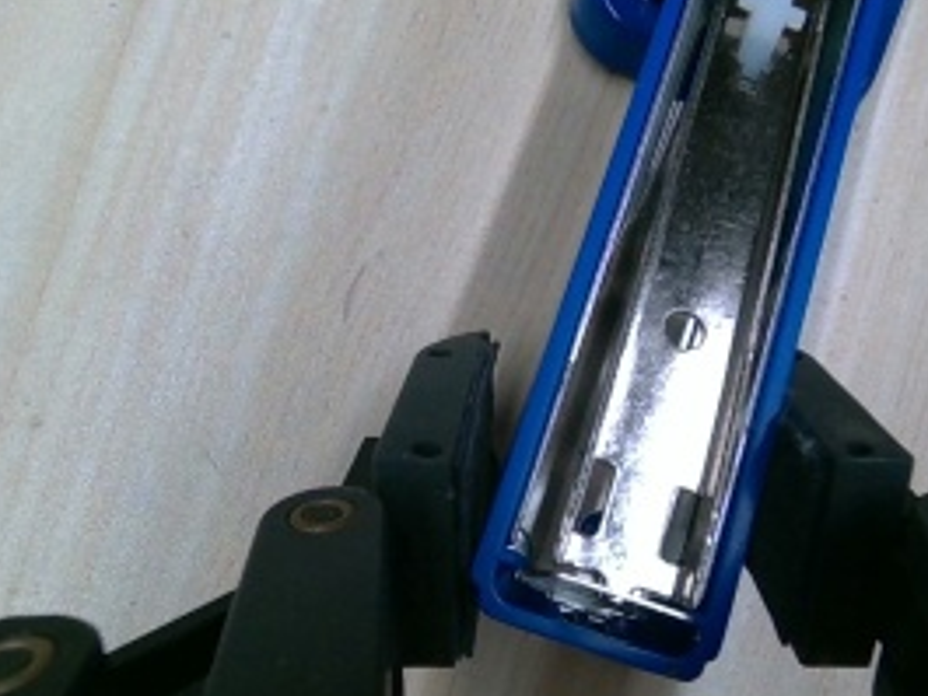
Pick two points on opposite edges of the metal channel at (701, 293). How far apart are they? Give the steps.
Physical size ≈ 1.8 cm
Edge pixels: (604, 268), (770, 312)
Apparent size = √((770 - 604)² + (312 - 268)²) = 172 px
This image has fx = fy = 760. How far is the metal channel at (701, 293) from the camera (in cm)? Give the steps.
Depth = focal length · physical size / apparent size = 760 · 1.8 / 172 = 8.0 cm
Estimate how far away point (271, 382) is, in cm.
11.2
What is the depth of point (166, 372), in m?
0.111
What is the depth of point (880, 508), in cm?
6.8
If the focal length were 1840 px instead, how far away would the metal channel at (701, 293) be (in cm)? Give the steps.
Depth = focal length · physical size / apparent size = 1840 · 1.8 / 172 = 19.3 cm
